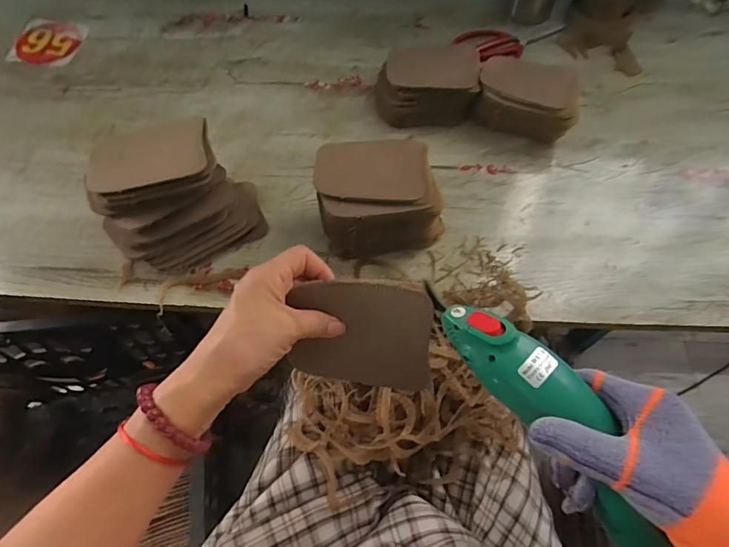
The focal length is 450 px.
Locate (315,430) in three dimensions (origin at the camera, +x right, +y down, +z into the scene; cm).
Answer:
(-4.7, 15.1, 43.3)

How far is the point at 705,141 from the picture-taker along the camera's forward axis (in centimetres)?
62.6

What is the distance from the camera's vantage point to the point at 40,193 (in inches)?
22.56

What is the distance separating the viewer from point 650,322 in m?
0.49

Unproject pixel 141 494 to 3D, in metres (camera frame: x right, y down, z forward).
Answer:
(-0.135, 0.133, 0.271)

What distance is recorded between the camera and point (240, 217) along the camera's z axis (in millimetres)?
520

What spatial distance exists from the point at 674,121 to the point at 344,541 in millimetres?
702

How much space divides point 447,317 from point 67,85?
699mm

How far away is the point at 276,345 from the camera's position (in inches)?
11.90

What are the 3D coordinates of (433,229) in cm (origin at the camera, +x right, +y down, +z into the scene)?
(7.9, -5.0, 51.5)

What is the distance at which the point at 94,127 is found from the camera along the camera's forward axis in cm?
63.1

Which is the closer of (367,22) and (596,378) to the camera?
(596,378)

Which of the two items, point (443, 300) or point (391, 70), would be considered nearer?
point (443, 300)

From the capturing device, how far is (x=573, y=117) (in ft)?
1.89

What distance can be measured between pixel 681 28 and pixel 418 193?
66.1 centimetres

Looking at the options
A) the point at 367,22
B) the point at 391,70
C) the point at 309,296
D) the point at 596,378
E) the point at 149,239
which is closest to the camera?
the point at 596,378

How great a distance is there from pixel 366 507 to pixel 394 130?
475 mm

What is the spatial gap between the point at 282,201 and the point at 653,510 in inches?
18.50

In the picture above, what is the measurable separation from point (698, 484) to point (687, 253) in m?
0.39

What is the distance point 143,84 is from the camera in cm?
68.2

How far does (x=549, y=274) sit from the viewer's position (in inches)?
20.40

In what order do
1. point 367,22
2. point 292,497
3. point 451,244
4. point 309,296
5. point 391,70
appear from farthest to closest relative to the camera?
point 367,22 > point 391,70 > point 451,244 > point 292,497 > point 309,296
